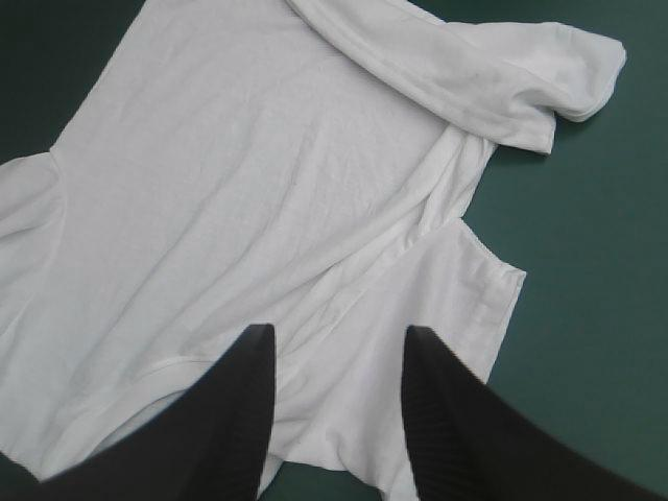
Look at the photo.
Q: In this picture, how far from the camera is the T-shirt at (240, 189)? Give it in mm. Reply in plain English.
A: The T-shirt at (240, 189) has a depth from the camera of 411 mm.
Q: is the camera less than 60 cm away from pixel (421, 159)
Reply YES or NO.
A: YES
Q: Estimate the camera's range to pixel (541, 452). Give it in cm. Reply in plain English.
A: From the viewpoint of this photo, pixel (541, 452) is 7.1 cm away.
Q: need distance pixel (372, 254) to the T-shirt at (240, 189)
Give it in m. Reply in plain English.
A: In the real scene, pixel (372, 254) and the T-shirt at (240, 189) are separated by 0.119 m, point to point.
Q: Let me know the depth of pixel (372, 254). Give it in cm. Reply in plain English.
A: The depth of pixel (372, 254) is 37.6 cm.
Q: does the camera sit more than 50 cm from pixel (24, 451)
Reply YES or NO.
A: NO
